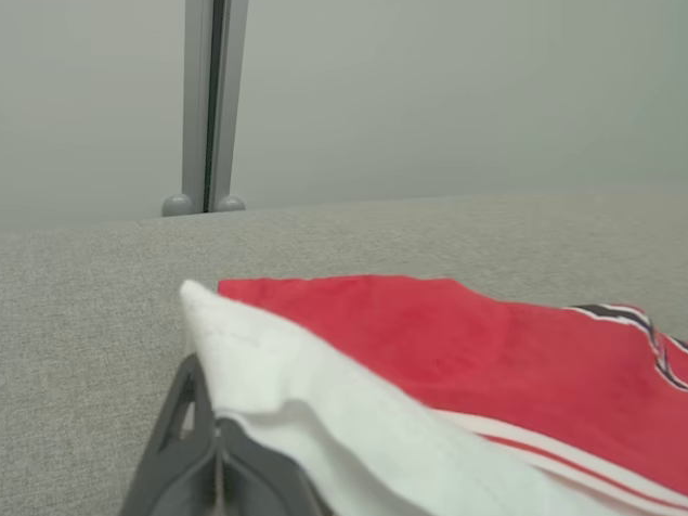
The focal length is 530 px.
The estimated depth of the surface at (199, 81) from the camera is 62.8 cm.
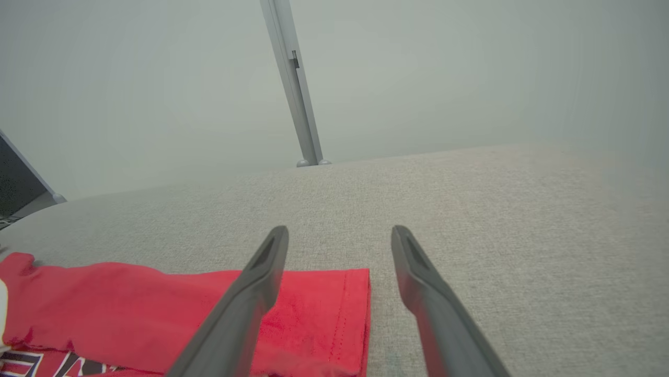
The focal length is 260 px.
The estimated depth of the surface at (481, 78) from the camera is 55.1 cm.
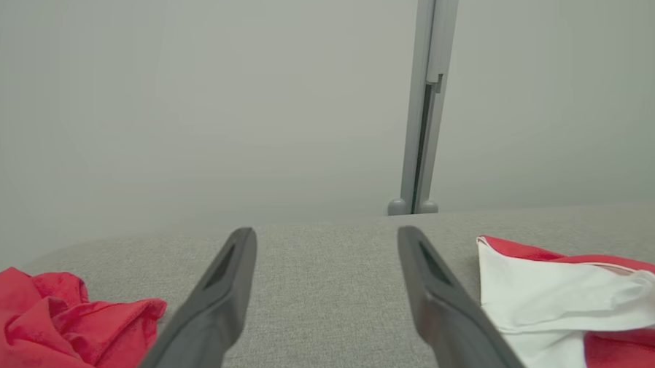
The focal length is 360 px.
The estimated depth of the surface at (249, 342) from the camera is 26.8 cm.
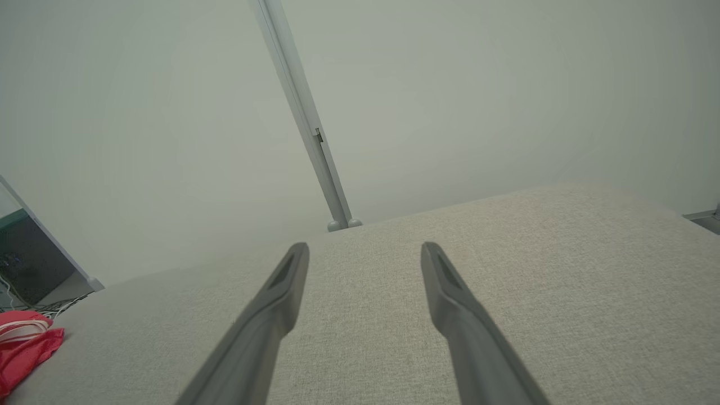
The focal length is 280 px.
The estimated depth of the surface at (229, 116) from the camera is 70.3 cm.
